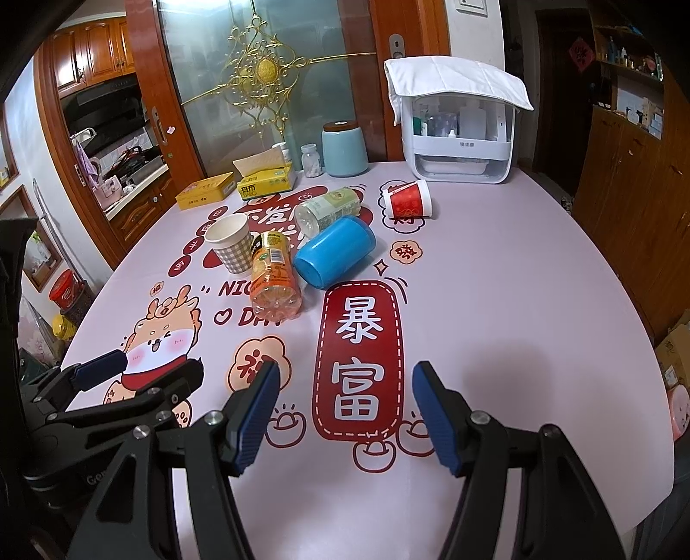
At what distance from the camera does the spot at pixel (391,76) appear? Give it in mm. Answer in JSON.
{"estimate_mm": 369}
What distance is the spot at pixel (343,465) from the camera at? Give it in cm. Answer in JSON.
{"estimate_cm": 20.8}
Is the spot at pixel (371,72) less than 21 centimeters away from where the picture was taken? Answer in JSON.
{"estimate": false}
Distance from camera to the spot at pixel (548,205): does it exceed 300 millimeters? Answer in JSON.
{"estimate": true}
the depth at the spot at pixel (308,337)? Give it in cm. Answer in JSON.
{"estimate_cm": 31.1}
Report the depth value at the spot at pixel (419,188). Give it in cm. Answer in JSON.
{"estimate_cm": 40.3}
